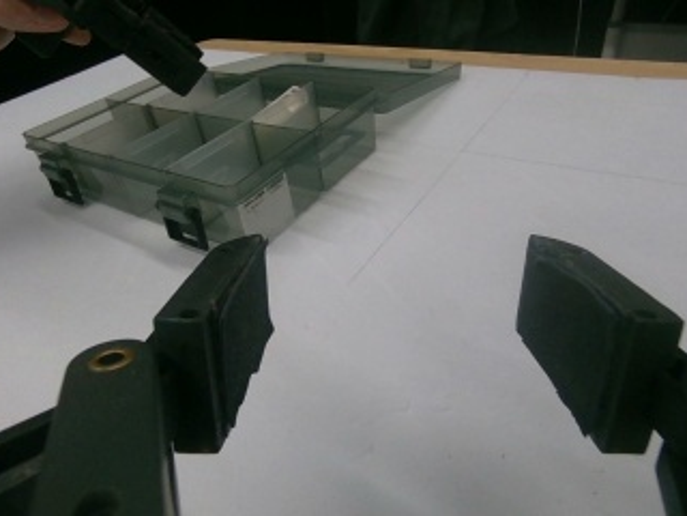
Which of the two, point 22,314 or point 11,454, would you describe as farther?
point 22,314

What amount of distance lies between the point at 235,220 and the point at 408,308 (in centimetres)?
9.2

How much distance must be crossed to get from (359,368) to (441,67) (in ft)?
1.06

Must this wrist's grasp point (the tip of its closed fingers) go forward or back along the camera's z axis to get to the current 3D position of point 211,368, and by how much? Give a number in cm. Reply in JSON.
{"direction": "back", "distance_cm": 3.9}

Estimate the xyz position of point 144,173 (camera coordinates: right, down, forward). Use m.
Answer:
(-0.101, -0.043, 0.241)

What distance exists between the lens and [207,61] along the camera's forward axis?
534 millimetres

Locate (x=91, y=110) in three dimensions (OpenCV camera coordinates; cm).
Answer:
(-18.2, -10.7, 34.1)

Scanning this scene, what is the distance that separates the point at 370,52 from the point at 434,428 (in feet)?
1.57

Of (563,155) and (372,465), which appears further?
(563,155)

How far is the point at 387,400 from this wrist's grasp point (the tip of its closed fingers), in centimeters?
6.9

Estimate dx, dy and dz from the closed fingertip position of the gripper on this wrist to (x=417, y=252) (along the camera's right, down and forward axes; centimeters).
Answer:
(2.4, -0.9, 11.3)

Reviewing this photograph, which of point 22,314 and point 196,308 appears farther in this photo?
point 22,314

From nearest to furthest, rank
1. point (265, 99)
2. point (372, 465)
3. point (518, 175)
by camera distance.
point (372, 465) < point (518, 175) < point (265, 99)

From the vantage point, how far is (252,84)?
1.080 ft

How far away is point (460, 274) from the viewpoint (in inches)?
8.20

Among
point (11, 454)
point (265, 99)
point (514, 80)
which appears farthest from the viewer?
point (514, 80)

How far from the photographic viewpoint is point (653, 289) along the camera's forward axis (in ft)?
0.61

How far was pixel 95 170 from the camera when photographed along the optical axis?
10.94 inches

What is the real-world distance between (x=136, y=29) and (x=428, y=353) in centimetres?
22.2

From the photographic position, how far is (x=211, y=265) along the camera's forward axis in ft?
0.30

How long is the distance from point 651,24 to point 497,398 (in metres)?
1.56

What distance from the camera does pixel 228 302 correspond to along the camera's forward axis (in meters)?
0.08

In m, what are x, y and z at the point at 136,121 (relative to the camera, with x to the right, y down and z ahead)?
(-0.140, -0.092, 0.319)

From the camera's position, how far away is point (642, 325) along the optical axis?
0.07 meters

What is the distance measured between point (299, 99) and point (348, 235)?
0.11m

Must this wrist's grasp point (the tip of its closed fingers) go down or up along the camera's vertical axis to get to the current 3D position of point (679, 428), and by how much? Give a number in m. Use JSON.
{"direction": "down", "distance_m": 0.018}

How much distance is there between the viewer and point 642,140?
0.27 meters
